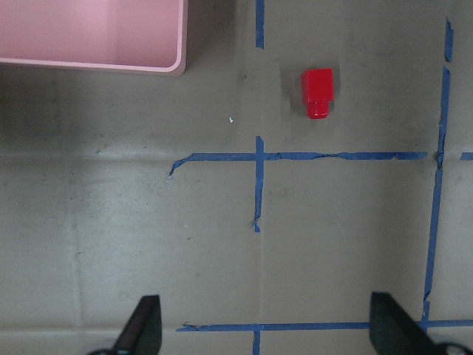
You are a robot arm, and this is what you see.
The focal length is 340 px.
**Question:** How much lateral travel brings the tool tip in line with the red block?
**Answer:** 82 millimetres right.

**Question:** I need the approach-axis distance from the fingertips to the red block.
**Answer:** Roughly 260 millimetres.

